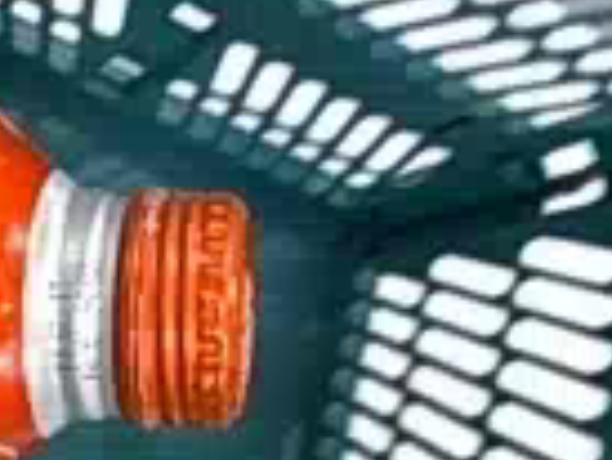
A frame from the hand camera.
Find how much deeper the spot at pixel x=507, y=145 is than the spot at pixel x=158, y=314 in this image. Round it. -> by 18cm
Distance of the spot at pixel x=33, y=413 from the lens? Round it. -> Approximately 13cm.
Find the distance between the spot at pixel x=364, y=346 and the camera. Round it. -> 37cm or so.
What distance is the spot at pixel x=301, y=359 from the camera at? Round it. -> Close to 39cm.
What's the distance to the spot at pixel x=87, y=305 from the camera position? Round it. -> 13cm.
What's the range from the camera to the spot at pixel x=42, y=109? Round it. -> About 34cm.
